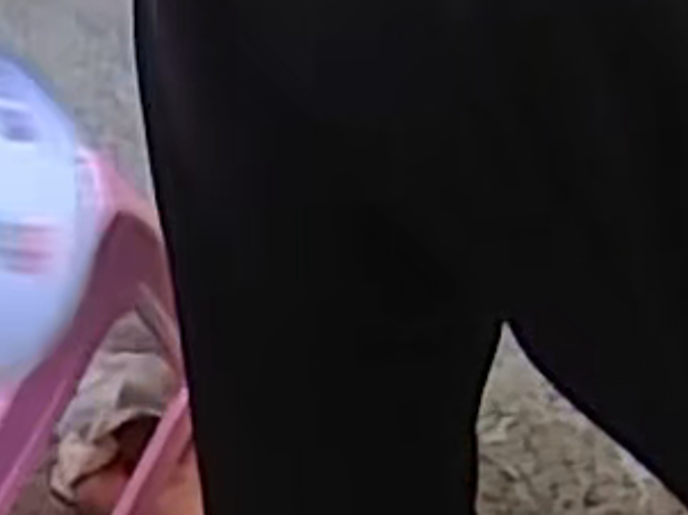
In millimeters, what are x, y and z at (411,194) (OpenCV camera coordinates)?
(26, -24, 598)

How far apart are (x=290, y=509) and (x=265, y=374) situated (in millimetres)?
77

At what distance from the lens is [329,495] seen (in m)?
0.816

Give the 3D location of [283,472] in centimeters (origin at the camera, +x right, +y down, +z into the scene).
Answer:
(-3.2, 11.2, 81.2)

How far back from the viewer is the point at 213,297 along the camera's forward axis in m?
0.776

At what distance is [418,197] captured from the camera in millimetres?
598

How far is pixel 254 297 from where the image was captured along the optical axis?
77.6cm

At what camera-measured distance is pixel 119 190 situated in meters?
0.711

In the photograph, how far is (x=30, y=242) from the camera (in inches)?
9.21

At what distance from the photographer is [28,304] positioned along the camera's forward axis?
238 mm

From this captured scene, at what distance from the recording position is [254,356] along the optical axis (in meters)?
0.790

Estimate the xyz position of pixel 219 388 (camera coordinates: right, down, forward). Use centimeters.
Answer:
(-6.3, 6.7, 79.7)

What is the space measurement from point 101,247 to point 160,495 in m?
0.199

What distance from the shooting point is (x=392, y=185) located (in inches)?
23.57
